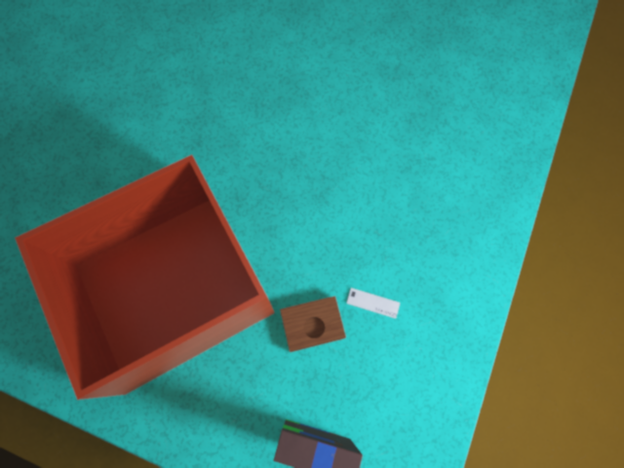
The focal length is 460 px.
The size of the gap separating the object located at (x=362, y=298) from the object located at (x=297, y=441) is 16.0cm.
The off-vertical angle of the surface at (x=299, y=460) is 90 deg.
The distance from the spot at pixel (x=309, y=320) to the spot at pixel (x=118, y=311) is 25.2cm.
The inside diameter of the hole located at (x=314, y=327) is 2.8cm.
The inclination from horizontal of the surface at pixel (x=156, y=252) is 0 deg.
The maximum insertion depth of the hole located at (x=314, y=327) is 1.1cm.
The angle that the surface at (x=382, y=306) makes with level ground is 0 deg.
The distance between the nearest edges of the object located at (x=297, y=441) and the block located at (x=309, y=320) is 8.0cm.
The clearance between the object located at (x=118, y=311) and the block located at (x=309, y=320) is 0.9cm.
